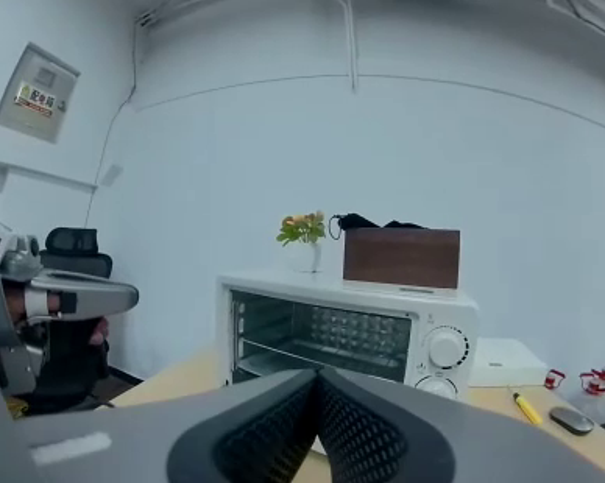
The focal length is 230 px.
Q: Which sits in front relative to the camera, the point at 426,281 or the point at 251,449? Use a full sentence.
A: Between the point at 426,281 and the point at 251,449, the one more in the foreground is the point at 251,449.
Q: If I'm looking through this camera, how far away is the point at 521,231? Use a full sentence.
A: Looking through the camera, the point at 521,231 is about 97.9 cm away.
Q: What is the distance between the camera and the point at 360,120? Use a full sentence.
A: The photo places the point at 360,120 at a depth of 121.6 cm.
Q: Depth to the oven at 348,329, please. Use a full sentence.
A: The camera is separated from the oven at 348,329 by 55.2 cm.
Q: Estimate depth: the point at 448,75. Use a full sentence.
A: The range from the camera to the point at 448,75 is 114.1 cm.
